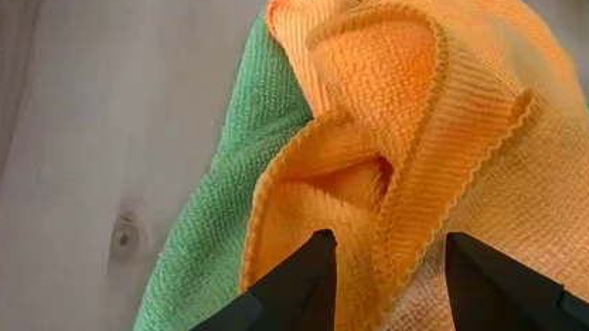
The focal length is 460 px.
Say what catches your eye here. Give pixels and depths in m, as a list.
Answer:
- green towel [211, 252]: 0.146 m

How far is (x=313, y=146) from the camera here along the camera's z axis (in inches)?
5.05

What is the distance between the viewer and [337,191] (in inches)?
5.15

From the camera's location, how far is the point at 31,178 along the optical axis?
15.0cm

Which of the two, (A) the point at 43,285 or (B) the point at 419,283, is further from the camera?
(A) the point at 43,285

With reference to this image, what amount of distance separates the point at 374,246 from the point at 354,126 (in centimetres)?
3.7

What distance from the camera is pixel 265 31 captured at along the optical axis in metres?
0.182

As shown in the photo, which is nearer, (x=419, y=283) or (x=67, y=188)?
(x=419, y=283)

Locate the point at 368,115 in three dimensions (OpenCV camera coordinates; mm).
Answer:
(21, -14, 125)

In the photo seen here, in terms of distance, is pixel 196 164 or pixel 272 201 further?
pixel 196 164

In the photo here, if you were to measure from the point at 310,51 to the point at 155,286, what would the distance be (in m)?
0.086

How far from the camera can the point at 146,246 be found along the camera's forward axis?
0.155 m

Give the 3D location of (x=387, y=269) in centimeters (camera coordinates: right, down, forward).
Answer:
(2.2, 2.5, 10.8)

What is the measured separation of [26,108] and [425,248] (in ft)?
0.429

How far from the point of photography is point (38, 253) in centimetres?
14.4

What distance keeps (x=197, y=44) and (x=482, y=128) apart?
0.376ft

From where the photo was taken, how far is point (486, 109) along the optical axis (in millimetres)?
120

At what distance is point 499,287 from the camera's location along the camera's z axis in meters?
0.073
